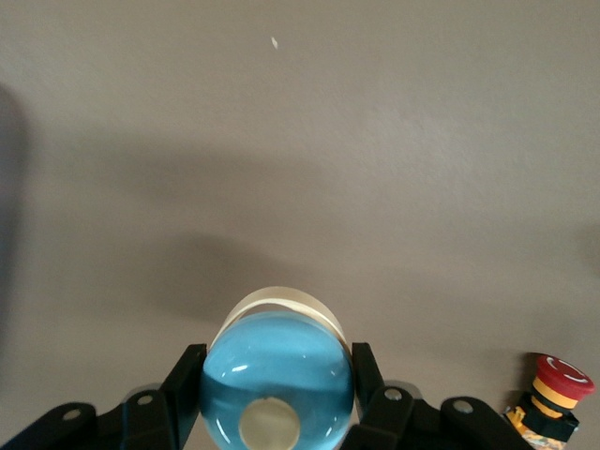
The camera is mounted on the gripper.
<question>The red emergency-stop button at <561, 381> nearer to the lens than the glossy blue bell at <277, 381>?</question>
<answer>No</answer>
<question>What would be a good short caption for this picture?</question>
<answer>Robot gripper holding a shiny blue dome</answer>
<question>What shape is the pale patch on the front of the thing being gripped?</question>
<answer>round</answer>
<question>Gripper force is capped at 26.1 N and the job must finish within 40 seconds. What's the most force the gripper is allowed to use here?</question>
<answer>26.1 N</answer>
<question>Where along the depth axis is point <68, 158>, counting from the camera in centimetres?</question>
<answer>25.9</answer>
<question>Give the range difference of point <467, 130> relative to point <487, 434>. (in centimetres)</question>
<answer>16.7</answer>
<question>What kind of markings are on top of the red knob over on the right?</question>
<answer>white curved markings</answer>
